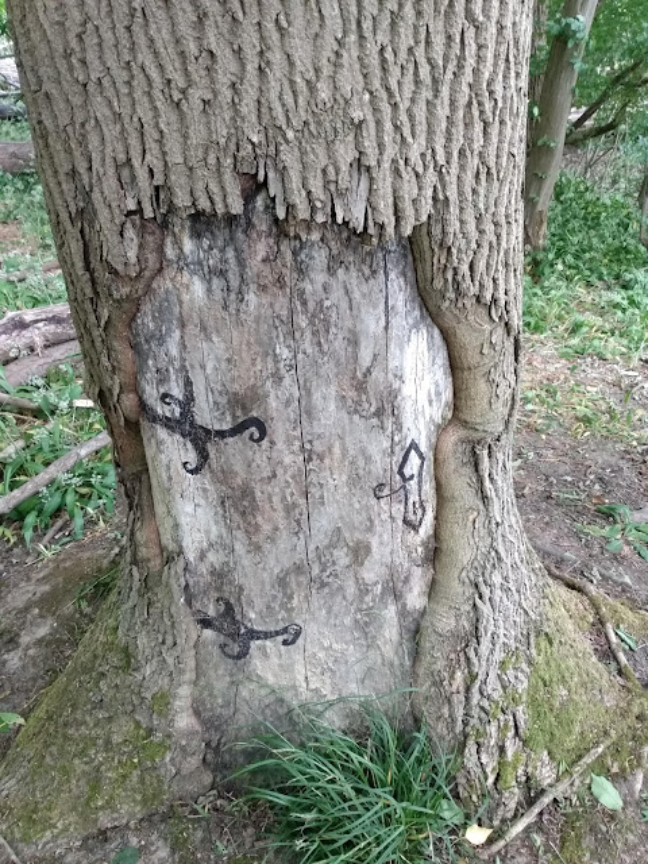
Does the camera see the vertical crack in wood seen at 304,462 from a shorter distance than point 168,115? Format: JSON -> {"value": false}
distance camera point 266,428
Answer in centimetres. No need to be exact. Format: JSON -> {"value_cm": 152}
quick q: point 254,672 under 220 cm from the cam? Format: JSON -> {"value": true}
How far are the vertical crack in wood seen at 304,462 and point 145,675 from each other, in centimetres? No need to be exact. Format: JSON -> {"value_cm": 54}
